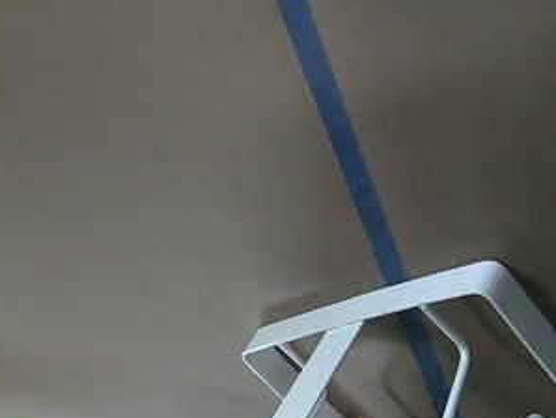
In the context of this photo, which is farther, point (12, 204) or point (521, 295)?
point (12, 204)

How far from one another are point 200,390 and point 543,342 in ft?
0.660

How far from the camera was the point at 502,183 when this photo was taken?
0.247 m

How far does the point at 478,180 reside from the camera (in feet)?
0.820

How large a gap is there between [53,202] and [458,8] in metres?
0.214

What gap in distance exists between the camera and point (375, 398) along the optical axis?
1.159 ft

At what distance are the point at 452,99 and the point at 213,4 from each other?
7.6 cm

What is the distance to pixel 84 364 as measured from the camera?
465 millimetres

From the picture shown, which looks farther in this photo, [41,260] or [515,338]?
[41,260]

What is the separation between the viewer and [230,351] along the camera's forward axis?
0.386m

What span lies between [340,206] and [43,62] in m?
0.116

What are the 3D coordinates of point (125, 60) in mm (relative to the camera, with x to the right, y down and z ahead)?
(-49, -49, 295)

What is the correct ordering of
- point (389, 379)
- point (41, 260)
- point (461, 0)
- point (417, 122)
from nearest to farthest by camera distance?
point (461, 0)
point (417, 122)
point (389, 379)
point (41, 260)

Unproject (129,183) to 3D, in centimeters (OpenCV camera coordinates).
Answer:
(-5.5, -0.9, 33.9)

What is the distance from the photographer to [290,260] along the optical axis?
0.321 meters

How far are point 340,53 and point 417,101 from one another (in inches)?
1.01

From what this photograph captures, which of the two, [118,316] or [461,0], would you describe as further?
[118,316]

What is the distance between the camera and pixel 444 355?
31.3 centimetres

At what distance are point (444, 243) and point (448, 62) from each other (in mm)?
68

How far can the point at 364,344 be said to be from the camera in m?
0.333

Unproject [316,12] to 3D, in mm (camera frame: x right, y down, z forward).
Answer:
(11, -54, 241)

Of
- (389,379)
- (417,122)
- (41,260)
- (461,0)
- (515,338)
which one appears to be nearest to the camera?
(461,0)

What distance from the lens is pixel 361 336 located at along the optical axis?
0.330 metres
